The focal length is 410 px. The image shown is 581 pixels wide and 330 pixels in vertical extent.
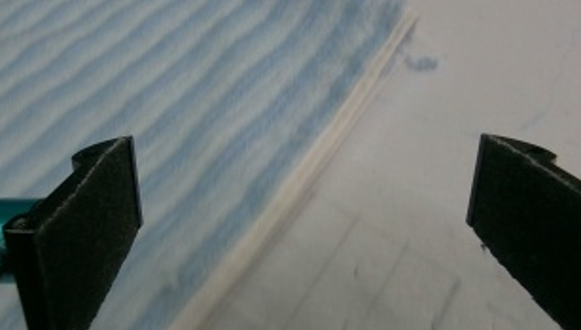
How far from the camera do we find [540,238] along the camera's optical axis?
8.2cm

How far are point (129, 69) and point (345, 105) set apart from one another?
11.2cm

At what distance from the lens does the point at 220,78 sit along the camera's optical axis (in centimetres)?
20.0

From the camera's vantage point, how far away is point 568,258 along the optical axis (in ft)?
0.249

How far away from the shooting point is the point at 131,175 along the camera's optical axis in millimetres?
97

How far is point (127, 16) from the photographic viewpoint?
230mm

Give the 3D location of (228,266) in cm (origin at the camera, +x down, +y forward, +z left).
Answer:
(3.6, 14.8, 2.3)

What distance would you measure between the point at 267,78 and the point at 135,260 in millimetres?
103

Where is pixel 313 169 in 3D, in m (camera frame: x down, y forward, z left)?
(0.002, 0.171, -0.009)

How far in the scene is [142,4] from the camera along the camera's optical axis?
9.31 inches

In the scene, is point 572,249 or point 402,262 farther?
point 402,262

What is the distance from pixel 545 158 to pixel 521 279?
0.99 inches

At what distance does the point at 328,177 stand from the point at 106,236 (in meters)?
0.102

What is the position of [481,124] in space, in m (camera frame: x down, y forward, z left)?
(-0.018, 0.184, -0.082)

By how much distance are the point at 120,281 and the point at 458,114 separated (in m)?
0.155

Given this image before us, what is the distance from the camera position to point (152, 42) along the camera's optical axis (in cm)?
21.6

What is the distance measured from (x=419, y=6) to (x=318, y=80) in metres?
0.081

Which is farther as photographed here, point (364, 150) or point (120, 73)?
point (120, 73)

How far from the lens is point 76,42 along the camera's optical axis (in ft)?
0.712

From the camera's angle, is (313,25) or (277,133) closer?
(277,133)

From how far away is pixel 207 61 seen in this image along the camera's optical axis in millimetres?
208

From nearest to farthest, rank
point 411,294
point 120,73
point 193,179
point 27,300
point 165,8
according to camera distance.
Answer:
point 27,300 < point 411,294 < point 193,179 < point 120,73 < point 165,8

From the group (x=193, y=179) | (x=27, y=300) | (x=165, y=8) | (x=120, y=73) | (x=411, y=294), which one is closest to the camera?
(x=27, y=300)
